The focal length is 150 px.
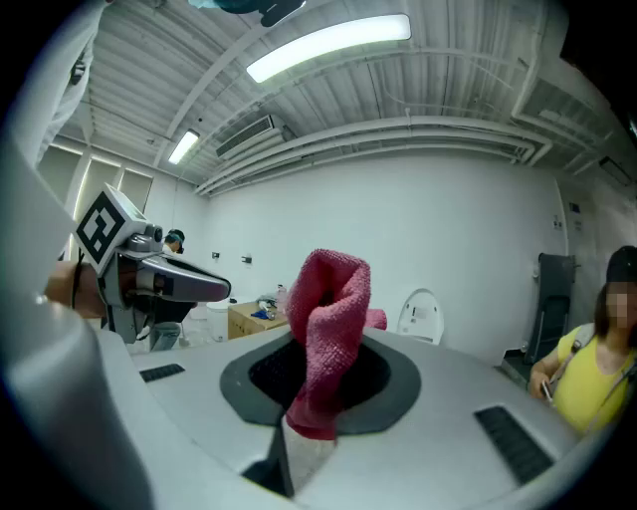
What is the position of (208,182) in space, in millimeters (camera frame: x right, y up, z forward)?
(-2485, 1492, 2681)

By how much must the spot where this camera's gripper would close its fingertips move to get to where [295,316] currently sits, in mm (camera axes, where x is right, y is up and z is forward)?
(-8, 16, -26)

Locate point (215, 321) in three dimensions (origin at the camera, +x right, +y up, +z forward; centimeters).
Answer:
(-133.8, -89.0, 156.4)

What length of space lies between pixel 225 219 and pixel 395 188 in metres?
3.254

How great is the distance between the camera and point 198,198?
3196mm

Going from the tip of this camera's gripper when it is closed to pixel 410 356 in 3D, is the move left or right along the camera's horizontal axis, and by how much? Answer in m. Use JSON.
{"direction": "right", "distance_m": 0.051}

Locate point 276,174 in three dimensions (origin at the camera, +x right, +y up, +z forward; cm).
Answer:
(-75.0, 125.3, 227.4)

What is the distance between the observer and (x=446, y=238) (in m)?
1.230

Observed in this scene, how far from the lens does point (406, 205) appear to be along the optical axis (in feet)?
4.729

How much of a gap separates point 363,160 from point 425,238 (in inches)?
47.45

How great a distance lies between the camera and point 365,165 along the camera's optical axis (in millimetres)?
1697

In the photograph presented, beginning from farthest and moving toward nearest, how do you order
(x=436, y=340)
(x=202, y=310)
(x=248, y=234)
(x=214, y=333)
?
(x=248, y=234) > (x=202, y=310) > (x=214, y=333) > (x=436, y=340)

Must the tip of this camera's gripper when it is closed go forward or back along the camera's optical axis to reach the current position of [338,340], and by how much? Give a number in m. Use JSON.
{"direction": "back", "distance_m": 0.045}

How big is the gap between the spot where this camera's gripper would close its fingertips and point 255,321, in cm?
123.1

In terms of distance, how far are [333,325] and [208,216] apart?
180.71 inches

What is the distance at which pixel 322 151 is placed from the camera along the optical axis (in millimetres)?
1881

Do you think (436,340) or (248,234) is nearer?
(436,340)

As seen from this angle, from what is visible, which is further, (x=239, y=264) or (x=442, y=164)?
(x=239, y=264)

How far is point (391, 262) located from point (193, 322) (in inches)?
110.30

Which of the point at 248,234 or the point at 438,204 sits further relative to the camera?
the point at 248,234

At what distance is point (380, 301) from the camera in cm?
144.9

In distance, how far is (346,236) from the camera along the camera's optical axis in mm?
1701

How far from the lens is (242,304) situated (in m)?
1.415

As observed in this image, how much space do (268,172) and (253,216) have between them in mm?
815

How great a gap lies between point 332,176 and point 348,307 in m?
2.085

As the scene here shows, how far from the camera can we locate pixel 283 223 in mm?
2146

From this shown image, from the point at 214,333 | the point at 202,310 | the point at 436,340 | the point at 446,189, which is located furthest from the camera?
the point at 202,310
